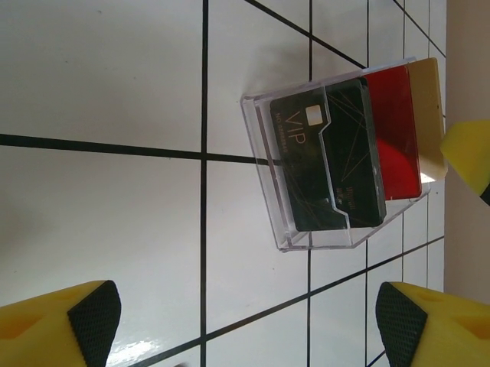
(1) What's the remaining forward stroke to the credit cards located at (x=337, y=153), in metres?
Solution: ~0.103 m
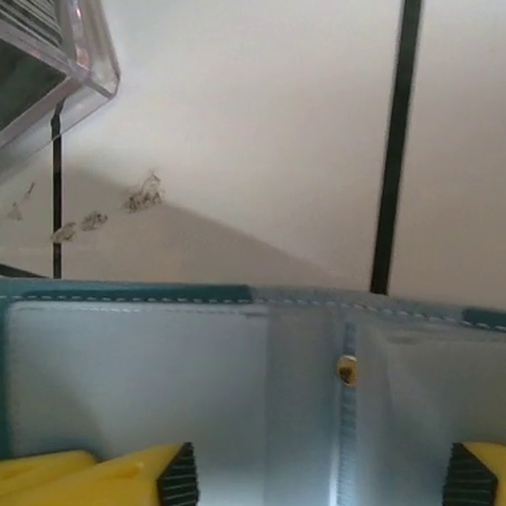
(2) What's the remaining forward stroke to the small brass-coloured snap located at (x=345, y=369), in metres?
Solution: ~0.015 m
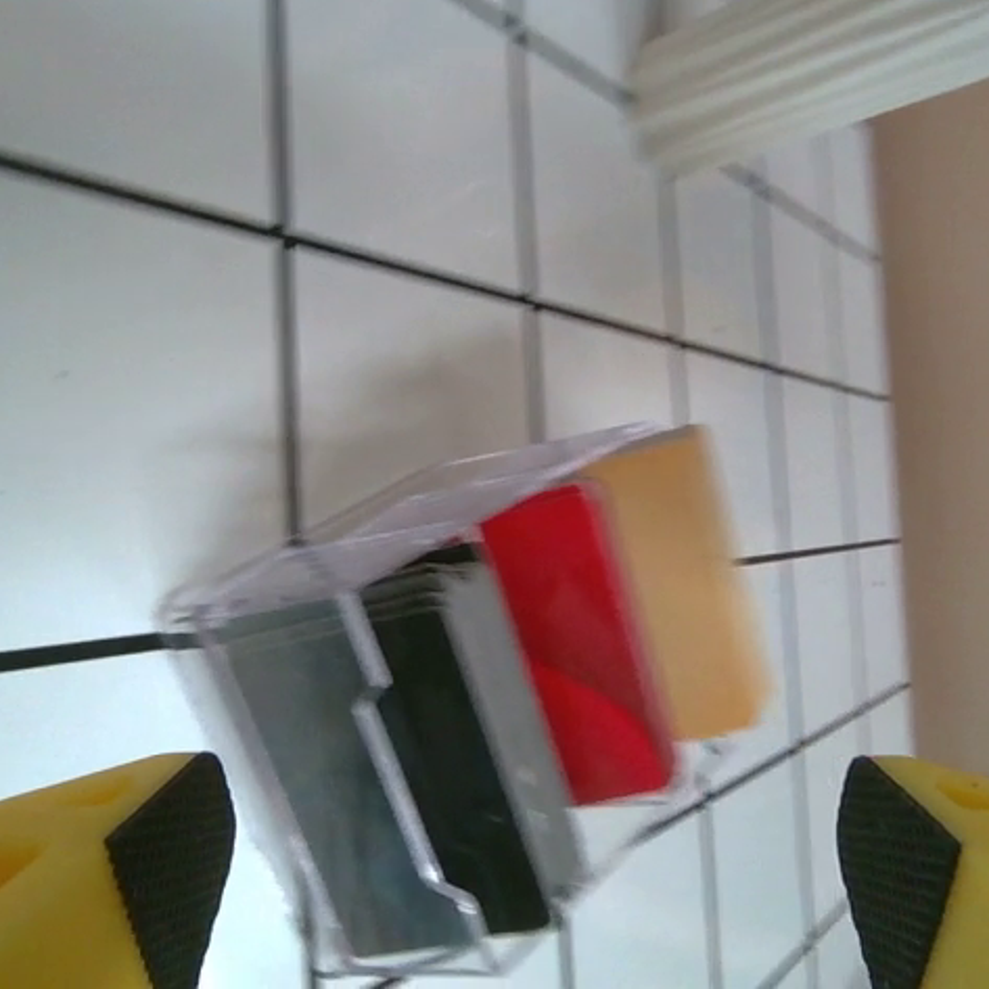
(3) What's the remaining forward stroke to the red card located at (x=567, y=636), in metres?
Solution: ~0.100 m
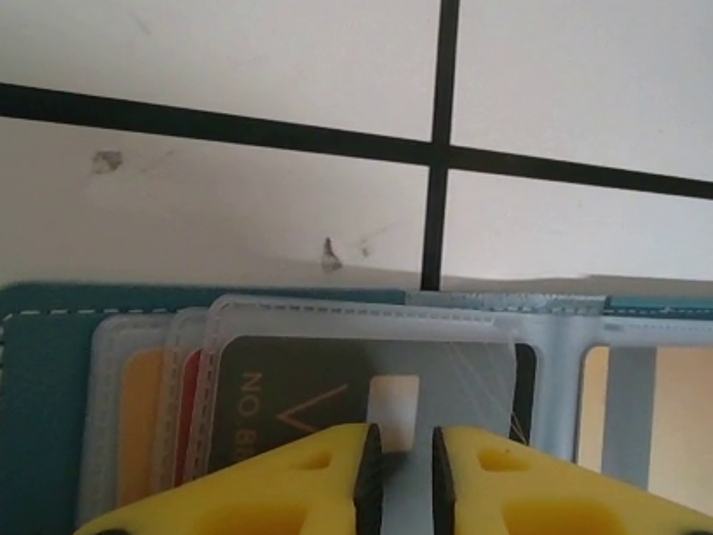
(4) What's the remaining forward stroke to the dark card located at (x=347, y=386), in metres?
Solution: ~0.008 m
